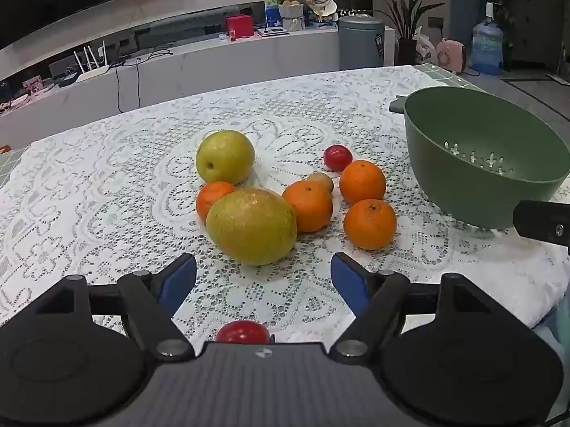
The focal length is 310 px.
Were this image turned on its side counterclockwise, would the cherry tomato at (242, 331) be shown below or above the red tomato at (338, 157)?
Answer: below
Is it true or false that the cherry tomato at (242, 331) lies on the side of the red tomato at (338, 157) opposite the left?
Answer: false
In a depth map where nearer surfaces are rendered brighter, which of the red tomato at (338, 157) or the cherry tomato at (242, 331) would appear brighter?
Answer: the cherry tomato
